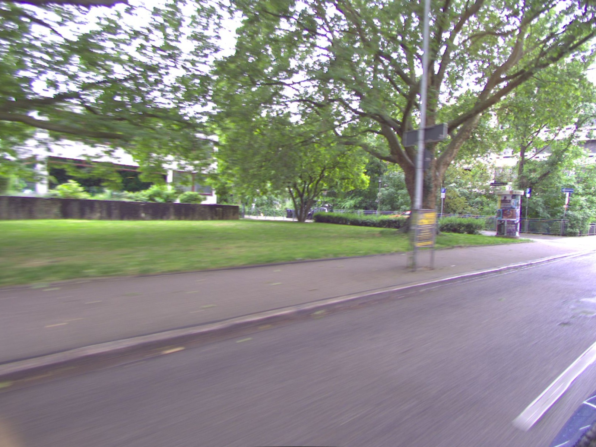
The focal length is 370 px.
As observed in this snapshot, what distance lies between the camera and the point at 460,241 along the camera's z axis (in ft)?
52.5

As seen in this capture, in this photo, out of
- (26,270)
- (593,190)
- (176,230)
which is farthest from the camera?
(593,190)

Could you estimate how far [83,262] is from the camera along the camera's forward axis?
23.6ft

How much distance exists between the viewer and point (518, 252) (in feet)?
47.2

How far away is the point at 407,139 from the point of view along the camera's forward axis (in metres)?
10.4

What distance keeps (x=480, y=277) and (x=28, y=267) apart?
9.86m

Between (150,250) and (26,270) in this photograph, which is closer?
(26,270)

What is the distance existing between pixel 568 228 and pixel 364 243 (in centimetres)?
2290

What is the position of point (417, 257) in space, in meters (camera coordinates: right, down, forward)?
(3.74, 1.01, 11.59)

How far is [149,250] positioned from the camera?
30.8ft

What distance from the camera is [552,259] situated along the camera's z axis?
13600 mm

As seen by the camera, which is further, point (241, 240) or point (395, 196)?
point (395, 196)

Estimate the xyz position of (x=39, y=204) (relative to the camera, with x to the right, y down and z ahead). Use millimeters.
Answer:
(-14762, -1025, 21080)

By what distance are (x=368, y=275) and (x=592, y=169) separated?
37.7 m

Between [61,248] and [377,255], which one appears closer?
[61,248]

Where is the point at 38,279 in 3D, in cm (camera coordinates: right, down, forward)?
(-424, 89, 605)

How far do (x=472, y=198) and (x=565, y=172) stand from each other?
9.72 meters

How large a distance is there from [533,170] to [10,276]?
35456 millimetres

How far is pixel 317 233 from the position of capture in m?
17.7

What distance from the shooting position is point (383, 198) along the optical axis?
41.9m

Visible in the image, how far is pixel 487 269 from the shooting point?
1001 cm

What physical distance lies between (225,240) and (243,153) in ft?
25.2

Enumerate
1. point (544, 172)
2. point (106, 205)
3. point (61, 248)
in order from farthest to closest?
point (544, 172), point (106, 205), point (61, 248)
